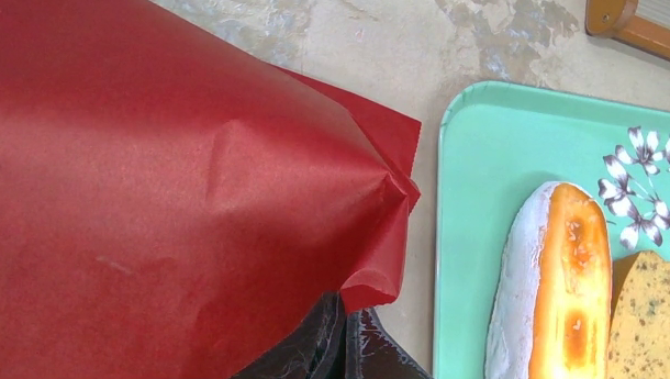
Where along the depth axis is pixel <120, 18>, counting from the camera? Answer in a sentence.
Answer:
From the viewpoint of this photo, pixel <120, 18> is 258 millimeters away.
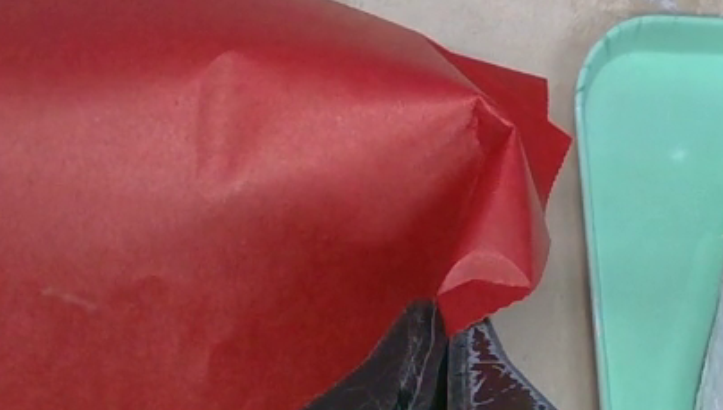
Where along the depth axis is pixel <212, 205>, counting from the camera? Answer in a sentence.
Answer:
From the viewpoint of this photo, pixel <212, 205> is 270 millimeters away.
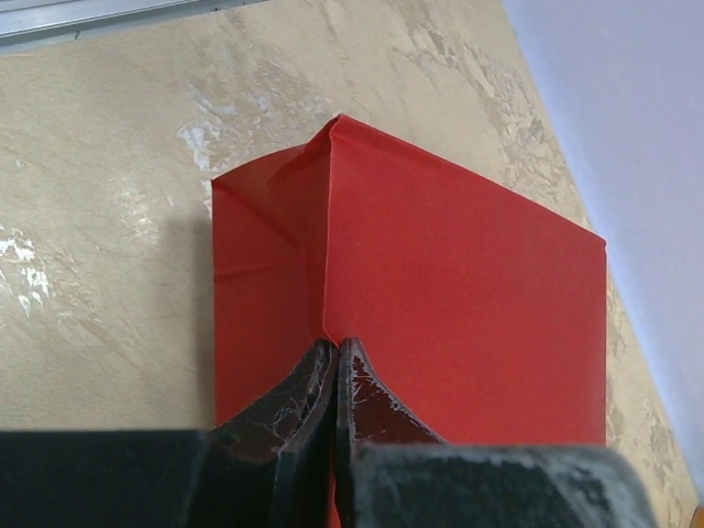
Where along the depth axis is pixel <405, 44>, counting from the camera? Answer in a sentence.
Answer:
From the viewpoint of this photo, pixel <405, 44> is 331 millimeters away.
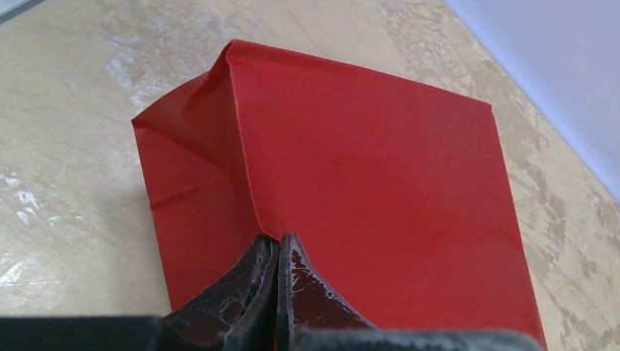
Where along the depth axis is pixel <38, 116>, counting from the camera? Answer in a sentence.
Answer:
From the viewpoint of this photo, pixel <38, 116> is 234 millimeters away.
